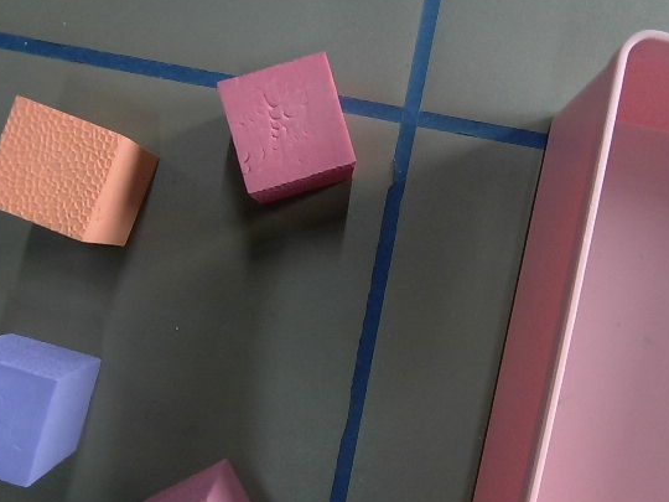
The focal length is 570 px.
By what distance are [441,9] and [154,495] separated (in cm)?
35.4

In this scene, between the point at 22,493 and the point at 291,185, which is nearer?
the point at 291,185

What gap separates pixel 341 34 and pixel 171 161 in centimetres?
13.3

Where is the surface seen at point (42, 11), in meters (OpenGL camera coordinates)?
(-0.182, 0.149, -0.361)

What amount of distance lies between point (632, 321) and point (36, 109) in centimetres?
36.6

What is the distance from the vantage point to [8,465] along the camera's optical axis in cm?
30.1

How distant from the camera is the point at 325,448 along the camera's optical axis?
1.172ft

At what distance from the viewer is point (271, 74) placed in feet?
0.994

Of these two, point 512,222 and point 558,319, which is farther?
point 512,222

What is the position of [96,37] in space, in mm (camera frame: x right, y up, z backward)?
(-149, 133, -361)

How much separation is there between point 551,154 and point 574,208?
74 mm

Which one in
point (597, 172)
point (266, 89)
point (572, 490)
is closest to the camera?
point (597, 172)

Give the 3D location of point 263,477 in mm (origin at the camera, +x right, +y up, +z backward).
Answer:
(-45, -142, -357)

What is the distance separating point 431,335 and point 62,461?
9.61 inches

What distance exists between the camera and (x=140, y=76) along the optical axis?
1.183 ft

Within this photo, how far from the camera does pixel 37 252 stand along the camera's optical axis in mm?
359

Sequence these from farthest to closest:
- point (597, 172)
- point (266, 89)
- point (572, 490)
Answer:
point (572, 490)
point (266, 89)
point (597, 172)

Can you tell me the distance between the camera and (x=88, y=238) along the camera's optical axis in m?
0.306

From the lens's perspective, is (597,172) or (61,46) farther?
(61,46)

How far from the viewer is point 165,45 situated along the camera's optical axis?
361 mm

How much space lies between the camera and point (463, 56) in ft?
1.183

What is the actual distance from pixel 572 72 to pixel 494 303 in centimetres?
15.3

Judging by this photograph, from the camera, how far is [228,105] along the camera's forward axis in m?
0.304
